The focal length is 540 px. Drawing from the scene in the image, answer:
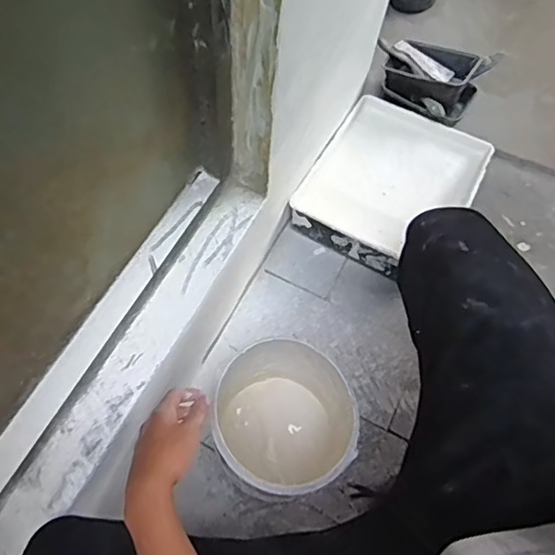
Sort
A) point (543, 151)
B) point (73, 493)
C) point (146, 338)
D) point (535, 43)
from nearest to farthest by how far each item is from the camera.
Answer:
point (73, 493)
point (146, 338)
point (543, 151)
point (535, 43)

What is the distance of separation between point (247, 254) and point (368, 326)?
9.57 inches

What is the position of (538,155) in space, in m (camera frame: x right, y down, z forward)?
(0.532, -0.255, 1.138)

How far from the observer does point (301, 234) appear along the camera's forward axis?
3.346 feet

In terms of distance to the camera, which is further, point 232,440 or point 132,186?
point 232,440

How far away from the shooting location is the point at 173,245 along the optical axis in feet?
2.308

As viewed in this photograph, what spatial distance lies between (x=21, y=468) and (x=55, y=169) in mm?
352

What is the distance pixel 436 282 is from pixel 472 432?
167mm

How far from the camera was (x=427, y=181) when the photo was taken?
1.070m

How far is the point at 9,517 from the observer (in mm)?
576

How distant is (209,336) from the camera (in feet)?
2.945

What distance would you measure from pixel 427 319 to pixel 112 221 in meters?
0.374

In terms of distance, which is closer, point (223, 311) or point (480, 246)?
point (480, 246)

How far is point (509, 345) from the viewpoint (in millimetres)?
577

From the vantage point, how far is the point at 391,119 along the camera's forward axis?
1118mm

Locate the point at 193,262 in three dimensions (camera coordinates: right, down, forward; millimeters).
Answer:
(-118, -22, 734)

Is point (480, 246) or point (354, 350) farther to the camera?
point (354, 350)

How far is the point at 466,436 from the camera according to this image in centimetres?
54.6

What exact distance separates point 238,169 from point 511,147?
662mm

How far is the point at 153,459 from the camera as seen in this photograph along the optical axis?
1.658ft

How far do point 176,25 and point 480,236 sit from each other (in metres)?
0.414

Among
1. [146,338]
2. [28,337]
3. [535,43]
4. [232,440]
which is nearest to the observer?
[28,337]

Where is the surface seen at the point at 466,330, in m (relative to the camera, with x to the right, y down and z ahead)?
(0.195, 0.052, 0.592)
